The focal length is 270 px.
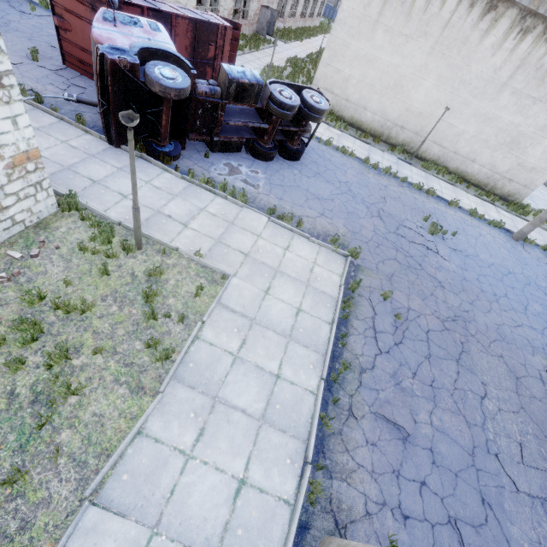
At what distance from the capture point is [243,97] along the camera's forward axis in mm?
9734

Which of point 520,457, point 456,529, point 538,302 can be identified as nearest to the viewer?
point 456,529

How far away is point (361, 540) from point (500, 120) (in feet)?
71.4

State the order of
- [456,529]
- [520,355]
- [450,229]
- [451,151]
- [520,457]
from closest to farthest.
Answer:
[456,529]
[520,457]
[520,355]
[450,229]
[451,151]

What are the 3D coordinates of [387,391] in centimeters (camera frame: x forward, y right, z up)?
(672, 280, -291)

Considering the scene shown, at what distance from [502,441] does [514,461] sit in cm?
43

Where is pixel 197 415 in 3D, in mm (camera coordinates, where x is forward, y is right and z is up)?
(5145, -1423, -2677)

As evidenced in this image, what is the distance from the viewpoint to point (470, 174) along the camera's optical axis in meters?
18.7

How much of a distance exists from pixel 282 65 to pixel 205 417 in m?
26.0

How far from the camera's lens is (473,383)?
7.75 meters

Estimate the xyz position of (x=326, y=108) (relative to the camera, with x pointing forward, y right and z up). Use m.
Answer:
(11.11, 2.17, 6.68)

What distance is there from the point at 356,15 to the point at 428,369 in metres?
18.9

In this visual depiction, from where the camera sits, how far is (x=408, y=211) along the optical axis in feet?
43.8

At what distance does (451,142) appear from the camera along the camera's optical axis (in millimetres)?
17875

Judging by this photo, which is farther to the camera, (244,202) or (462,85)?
(462,85)

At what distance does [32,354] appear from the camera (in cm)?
495

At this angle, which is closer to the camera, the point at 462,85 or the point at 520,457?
the point at 520,457

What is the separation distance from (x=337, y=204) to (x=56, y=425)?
1101cm

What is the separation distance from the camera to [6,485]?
3.68m

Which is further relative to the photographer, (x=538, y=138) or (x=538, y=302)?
(x=538, y=138)

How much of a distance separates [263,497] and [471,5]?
2219cm

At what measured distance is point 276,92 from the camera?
33.1 ft

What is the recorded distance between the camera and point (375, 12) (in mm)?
15094
